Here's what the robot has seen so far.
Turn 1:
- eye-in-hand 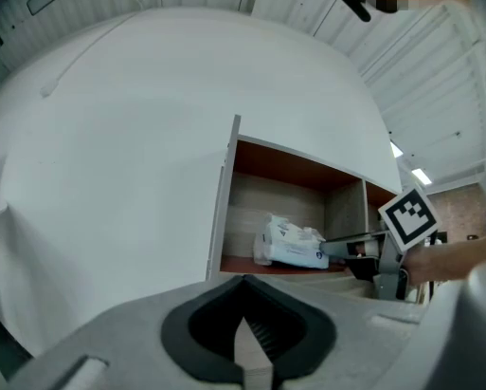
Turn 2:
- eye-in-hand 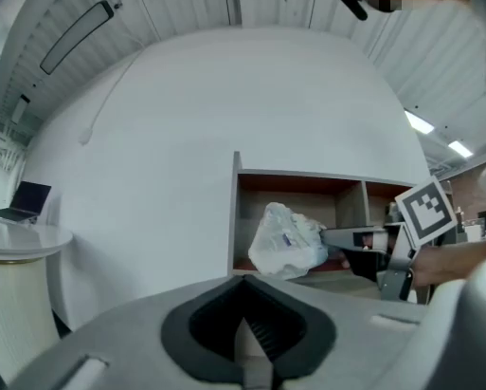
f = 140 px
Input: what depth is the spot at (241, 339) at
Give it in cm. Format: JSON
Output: {"result_cm": 29.8}
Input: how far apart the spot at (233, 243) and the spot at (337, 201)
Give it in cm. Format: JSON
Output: {"result_cm": 33.9}
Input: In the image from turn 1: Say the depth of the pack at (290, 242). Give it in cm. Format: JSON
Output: {"result_cm": 22.3}
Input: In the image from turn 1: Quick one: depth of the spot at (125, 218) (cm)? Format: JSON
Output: {"result_cm": 27.7}
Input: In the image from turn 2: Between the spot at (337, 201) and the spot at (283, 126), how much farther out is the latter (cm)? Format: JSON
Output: {"result_cm": 11.2}
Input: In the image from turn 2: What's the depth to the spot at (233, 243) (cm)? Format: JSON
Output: {"result_cm": 27.3}
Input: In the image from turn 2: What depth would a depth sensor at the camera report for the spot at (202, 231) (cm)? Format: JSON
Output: {"result_cm": 42.2}
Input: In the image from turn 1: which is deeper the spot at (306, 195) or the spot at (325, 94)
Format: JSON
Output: {"result": "spot at (325, 94)"}
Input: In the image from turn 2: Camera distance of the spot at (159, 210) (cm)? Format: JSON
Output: {"result_cm": 44.9}
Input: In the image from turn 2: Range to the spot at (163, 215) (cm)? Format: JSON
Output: {"result_cm": 44.3}
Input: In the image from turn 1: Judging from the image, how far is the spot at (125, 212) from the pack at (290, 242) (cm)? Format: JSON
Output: {"result_cm": 36.3}
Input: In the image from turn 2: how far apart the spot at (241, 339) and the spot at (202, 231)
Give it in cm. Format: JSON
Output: {"result_cm": 35.2}
